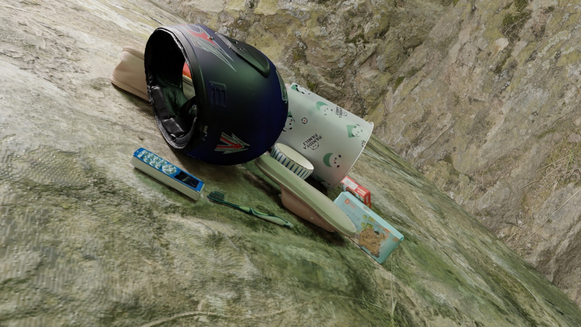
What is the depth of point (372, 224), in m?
0.944
